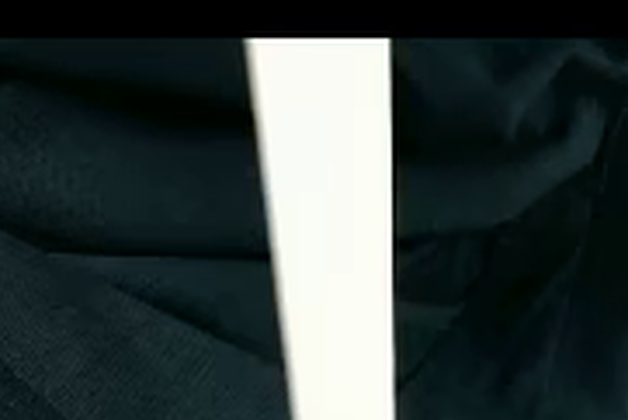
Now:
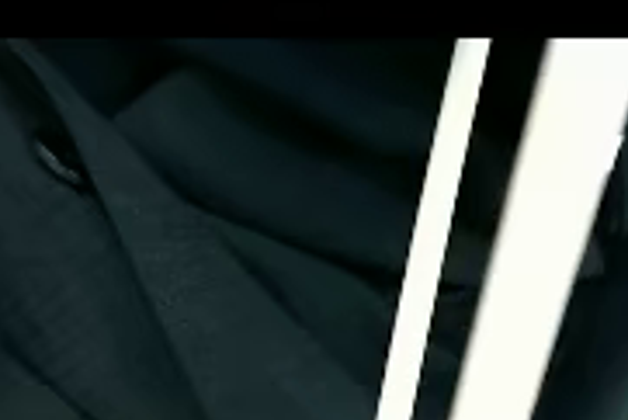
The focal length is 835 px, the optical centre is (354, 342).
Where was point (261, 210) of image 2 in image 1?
[151, 231]
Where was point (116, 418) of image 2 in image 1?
out of view
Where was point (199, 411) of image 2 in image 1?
out of view
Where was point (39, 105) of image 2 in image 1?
out of view
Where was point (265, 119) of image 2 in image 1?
[117, 121]
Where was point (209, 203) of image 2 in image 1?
[86, 246]
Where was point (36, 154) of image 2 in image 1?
out of view
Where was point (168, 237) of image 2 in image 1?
[44, 312]
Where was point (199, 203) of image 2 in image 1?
[73, 251]
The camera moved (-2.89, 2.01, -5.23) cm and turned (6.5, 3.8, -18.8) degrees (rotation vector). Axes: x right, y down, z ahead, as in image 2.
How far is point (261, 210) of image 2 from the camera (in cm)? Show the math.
In image 1: (151, 231)
Lens distortion: small
Without the rotation = (151, 231) rotated by (-6.5, -3.8, 18.8) degrees = (127, 255)
Parallax in x = 127 - 261 = -134 px
Pixels from centre = 127 - 354 = -227 px
Depth = (focal length * move right - pixels from centre * move ahead) / parallax = (835 * (-2.89) - (-227) * (-5.23)) / (-134) = (-2413.15 - 1187.21) / (-134) = -3600.36 / (-134) = 26.9 cm
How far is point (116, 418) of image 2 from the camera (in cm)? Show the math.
In image 1: out of view, so can't triangulate
Depth by eye ~ 25.1 cm
